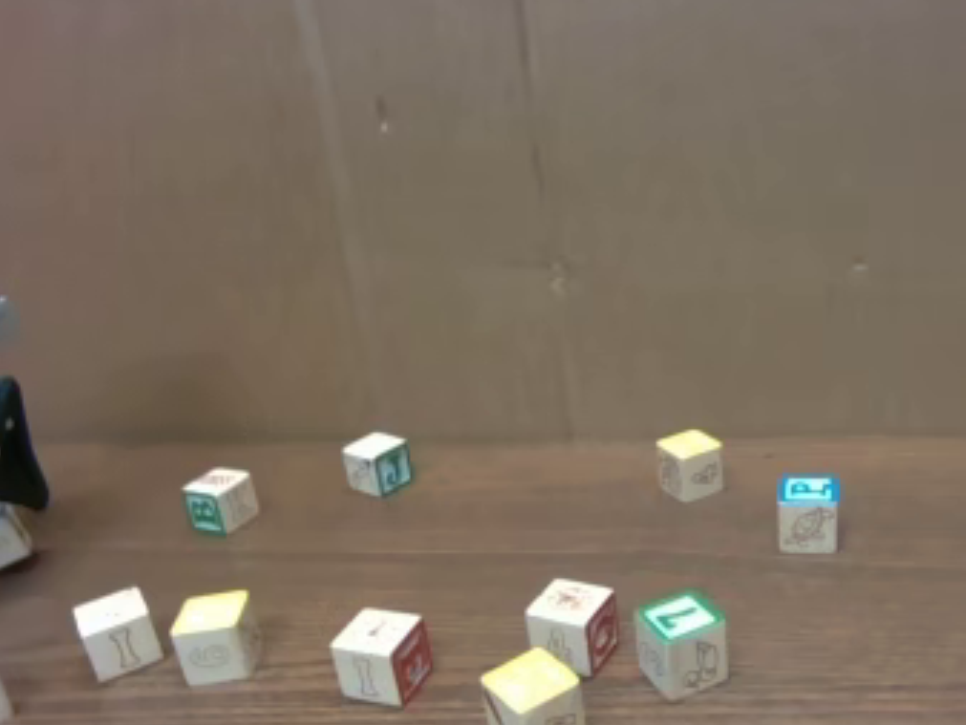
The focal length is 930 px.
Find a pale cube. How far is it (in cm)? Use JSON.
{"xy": [571, 617], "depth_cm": 40.4}
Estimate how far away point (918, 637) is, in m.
0.413
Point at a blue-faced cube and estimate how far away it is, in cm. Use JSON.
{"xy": [806, 491], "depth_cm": 47.9}
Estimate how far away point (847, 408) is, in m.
0.612
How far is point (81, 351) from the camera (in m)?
0.738
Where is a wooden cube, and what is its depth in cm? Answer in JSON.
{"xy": [531, 686], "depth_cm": 36.3}
